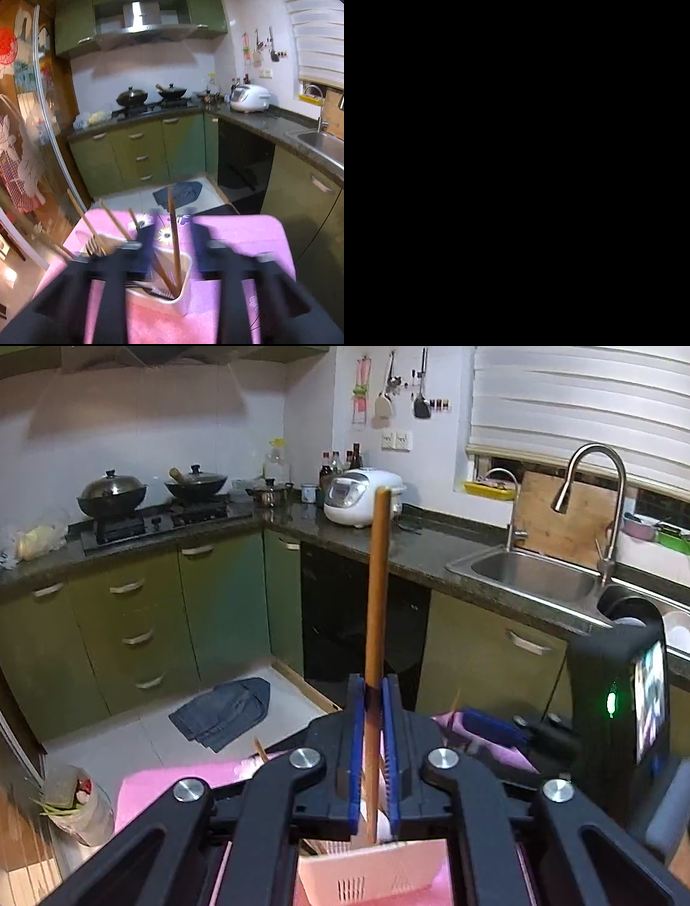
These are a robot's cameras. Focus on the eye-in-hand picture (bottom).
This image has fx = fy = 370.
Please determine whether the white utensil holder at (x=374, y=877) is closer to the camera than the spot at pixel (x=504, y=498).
Yep.
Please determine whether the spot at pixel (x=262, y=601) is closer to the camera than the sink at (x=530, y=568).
Nope.
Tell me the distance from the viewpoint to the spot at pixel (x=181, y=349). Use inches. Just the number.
45.5
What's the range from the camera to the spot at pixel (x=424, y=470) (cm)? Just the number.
149.0
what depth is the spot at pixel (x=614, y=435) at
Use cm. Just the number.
90.4
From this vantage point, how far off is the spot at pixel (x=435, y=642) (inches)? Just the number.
40.4
